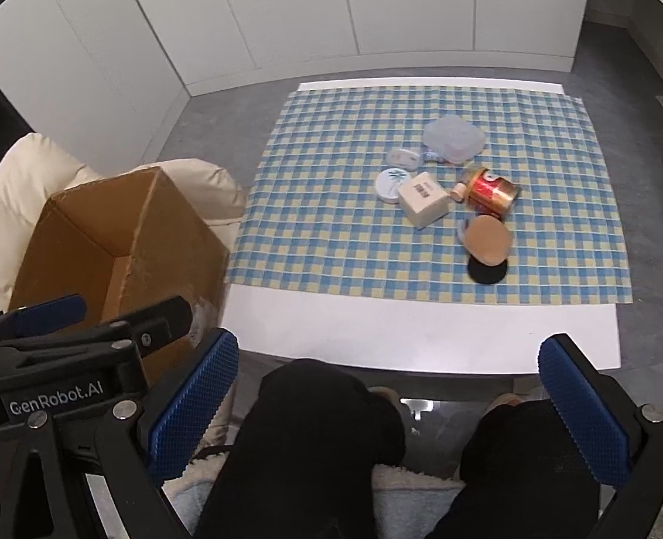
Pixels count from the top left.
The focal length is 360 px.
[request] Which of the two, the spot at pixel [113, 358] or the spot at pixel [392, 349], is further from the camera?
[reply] The spot at pixel [392, 349].
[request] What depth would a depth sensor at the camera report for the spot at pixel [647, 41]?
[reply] 99.0 centimetres.
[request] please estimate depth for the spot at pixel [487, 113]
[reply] 54.0 centimetres.
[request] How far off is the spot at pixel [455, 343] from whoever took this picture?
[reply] 41.4 centimetres.
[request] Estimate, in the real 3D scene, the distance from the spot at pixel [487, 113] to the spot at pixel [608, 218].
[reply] 27.6 centimetres.
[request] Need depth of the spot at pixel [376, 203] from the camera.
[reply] 52.0 centimetres.
